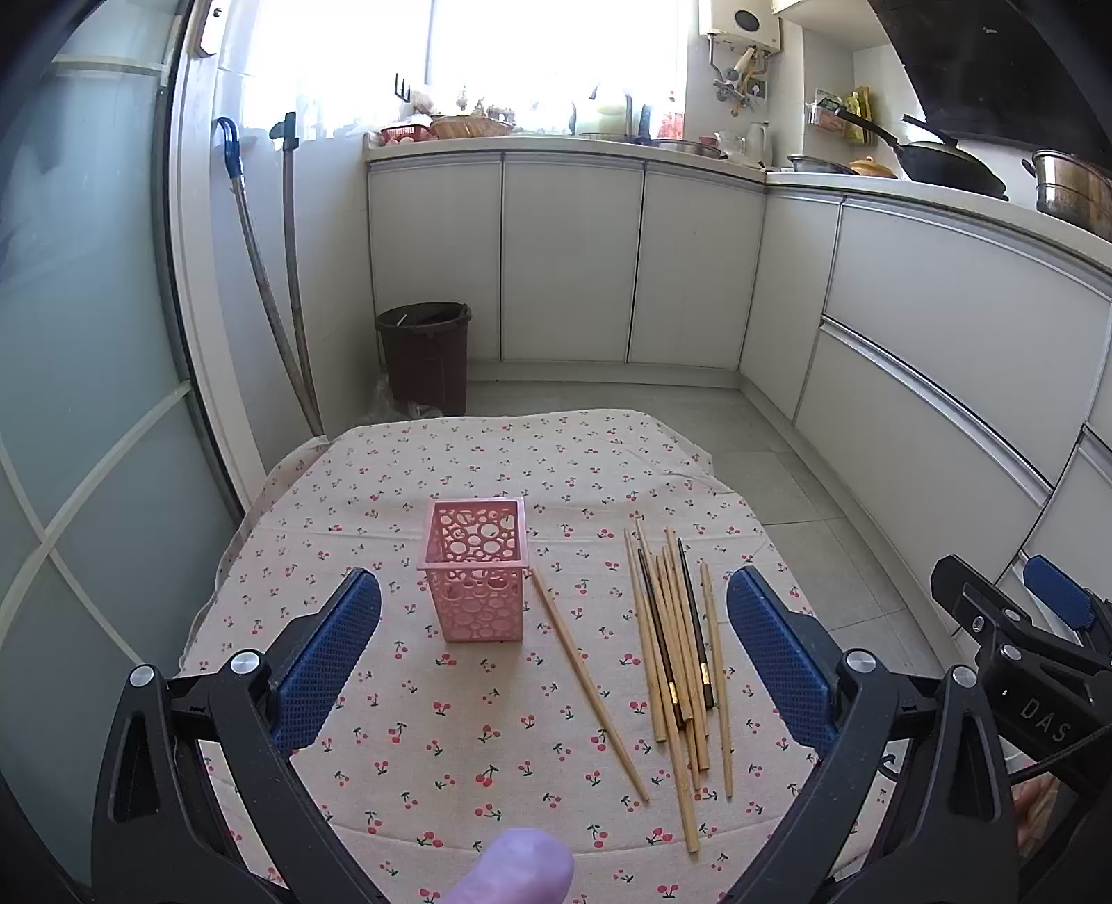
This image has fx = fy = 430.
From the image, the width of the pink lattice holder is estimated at 7.0 centimetres.
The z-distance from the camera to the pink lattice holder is 36.5 centimetres.
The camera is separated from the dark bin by 98.3 centimetres.
